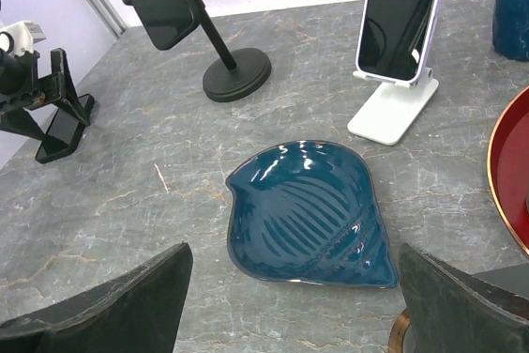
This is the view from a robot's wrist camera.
Is the phone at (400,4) inside a full-height crop that spans from the image's right edge to the gripper? yes
Would an arrow drawn from the gripper pointing toward the phone aim to the left or right? right
